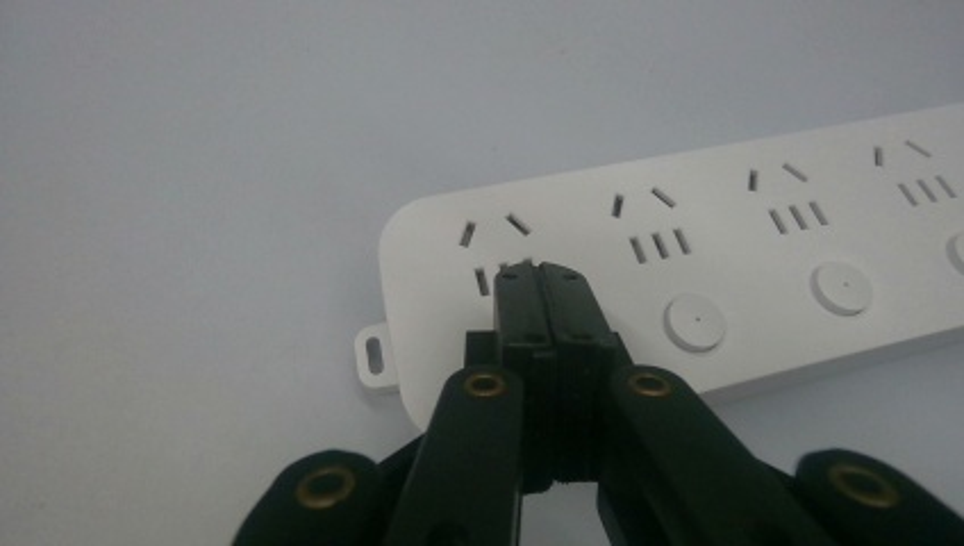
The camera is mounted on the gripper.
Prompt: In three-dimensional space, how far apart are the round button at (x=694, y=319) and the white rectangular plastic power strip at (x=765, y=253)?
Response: 3.0 cm

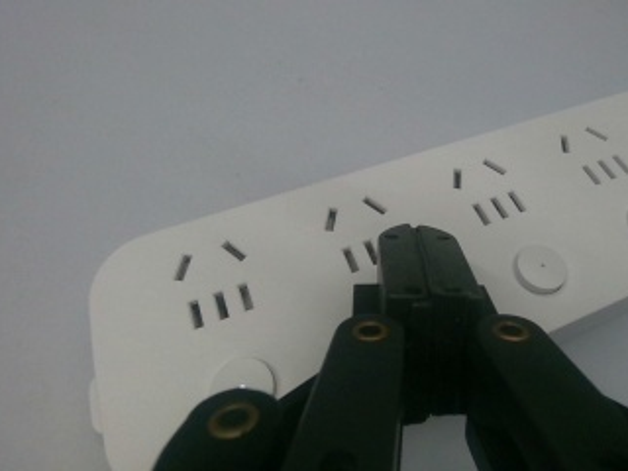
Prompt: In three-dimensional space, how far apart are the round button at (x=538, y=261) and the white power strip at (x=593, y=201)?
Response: 3.2 cm

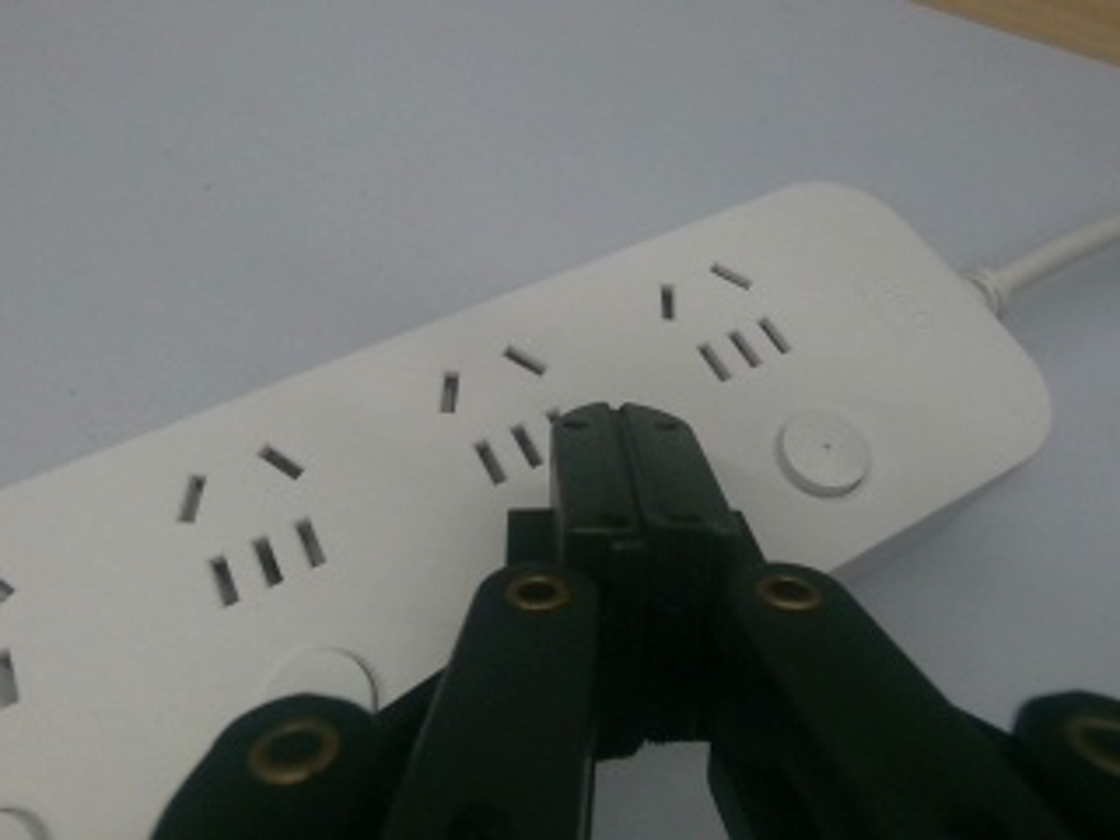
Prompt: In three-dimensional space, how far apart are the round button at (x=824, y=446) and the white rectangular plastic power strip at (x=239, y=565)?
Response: 9.0 cm

